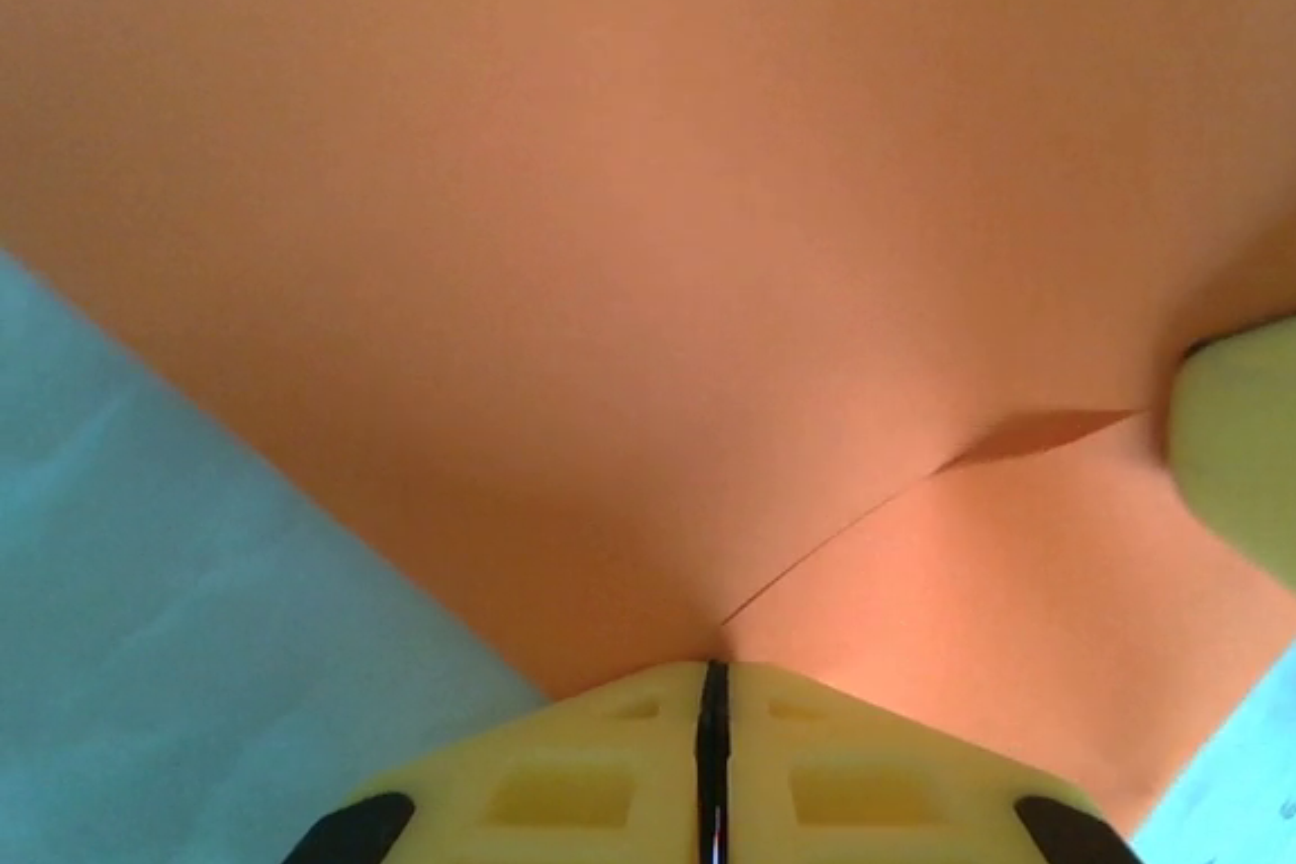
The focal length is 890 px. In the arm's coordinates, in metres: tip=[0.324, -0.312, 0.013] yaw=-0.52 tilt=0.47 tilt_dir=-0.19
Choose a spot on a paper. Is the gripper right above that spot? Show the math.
Paper: pixel (676, 172)
Going straight down, the gripper lands at: (712, 704)
Gap right in the picture: about -0.005 m
Gap up in the picture: about 0.055 m
Picture right, in the arm's axes = (cos(yaw), sin(yaw)) = (cos(-0.52), sin(-0.52)) = (0.868, -0.497)
Picture up, in the arm's axes = (-sin(yaw), cos(yaw)) = (0.497, 0.868)
Move = gap right * picture right + gap up * picture up = -0.005 * (0.868, -0.497) + 0.055 * (0.497, 0.868) = (0.023, 0.050) m
Goal = tip + move = (0.324, -0.312) + (0.023, 0.050) = (0.347, -0.262) m
Length of the move = sqrt(0.023^2 + 0.050^2) = 0.055 m
Lined up (within 0.02 m)? 0.055 >= 0.02, so no
